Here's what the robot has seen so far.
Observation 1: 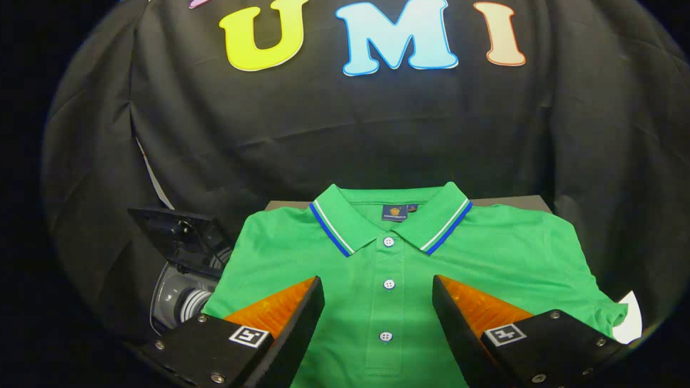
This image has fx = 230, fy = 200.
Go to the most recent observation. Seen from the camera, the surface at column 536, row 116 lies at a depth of 56.2 cm.
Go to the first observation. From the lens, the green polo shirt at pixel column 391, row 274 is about 19.1 cm away.
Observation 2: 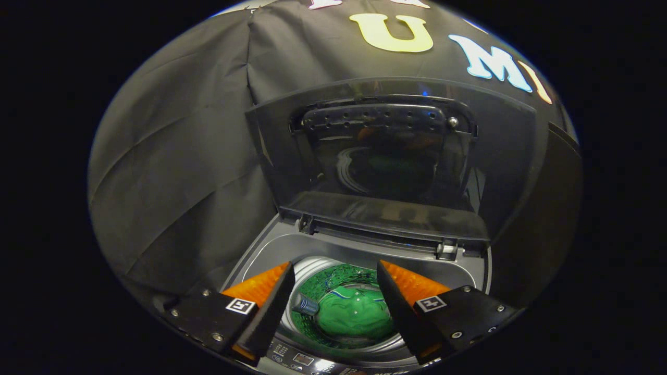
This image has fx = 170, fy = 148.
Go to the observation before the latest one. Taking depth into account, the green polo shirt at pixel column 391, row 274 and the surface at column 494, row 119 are 70.3 cm apart.
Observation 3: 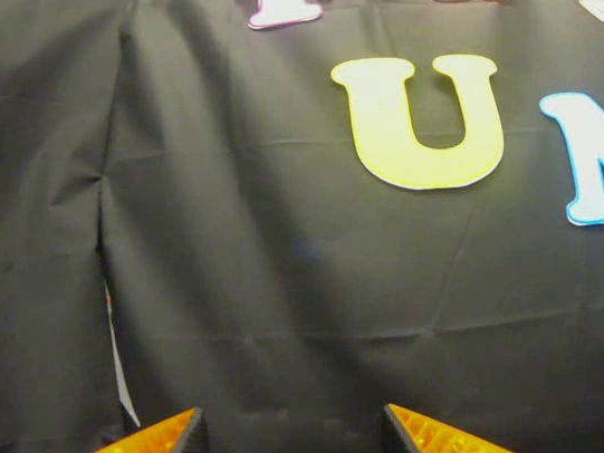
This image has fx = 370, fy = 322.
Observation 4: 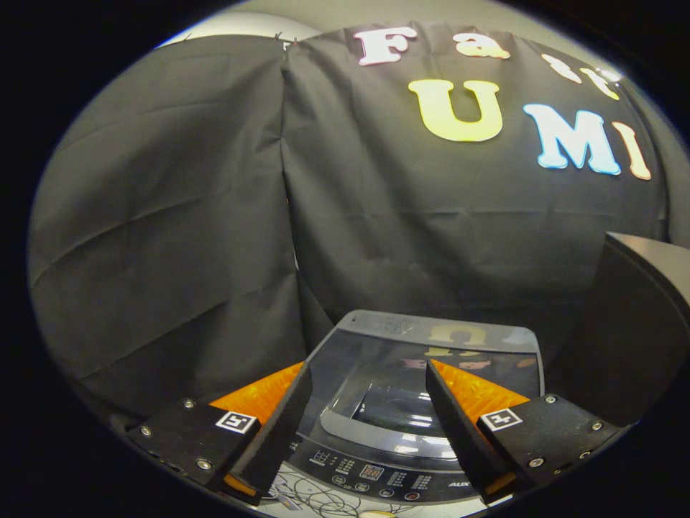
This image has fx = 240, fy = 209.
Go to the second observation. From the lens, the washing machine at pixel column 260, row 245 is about 27.2 cm away.
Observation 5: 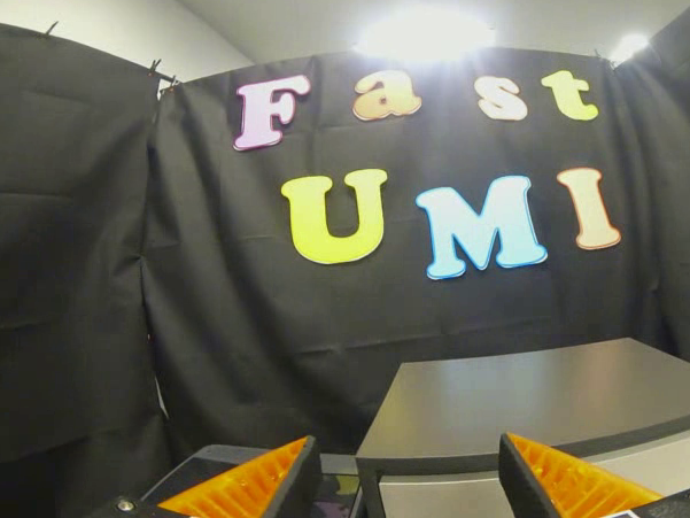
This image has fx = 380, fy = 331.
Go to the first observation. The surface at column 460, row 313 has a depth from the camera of 9.2 cm.
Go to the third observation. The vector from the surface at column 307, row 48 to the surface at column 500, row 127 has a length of 42.0 cm.
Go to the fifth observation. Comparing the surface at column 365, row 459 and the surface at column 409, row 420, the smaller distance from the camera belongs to the surface at column 365, row 459.
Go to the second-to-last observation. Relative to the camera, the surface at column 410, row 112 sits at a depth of 61.8 cm.
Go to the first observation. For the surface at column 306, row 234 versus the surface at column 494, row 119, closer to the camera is the surface at column 306, row 234.
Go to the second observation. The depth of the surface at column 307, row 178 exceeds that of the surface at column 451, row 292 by 18.9 cm.
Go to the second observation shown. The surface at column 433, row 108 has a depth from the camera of 12.1 cm.
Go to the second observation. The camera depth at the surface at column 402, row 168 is 18.7 cm.
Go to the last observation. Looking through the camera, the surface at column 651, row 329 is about 84.4 cm away.
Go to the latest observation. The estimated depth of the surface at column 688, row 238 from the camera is 73.8 cm.
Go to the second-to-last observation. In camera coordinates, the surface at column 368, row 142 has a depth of 68.9 cm.
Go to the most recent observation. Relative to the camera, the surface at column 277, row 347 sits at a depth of 105.4 cm.
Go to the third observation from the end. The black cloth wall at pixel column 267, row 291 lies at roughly 62.1 cm from the camera.
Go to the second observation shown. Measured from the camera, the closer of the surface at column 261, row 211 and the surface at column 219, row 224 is the surface at column 219, row 224.
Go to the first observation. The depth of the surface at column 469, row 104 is 59.6 cm.
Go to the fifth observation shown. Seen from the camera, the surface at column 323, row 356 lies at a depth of 103.6 cm.
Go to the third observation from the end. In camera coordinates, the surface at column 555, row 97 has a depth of 55.1 cm.
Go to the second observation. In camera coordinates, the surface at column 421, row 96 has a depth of 11.7 cm.
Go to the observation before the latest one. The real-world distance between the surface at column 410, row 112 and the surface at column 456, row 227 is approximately 47.8 cm.
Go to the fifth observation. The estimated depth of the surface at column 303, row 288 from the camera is 108.7 cm.
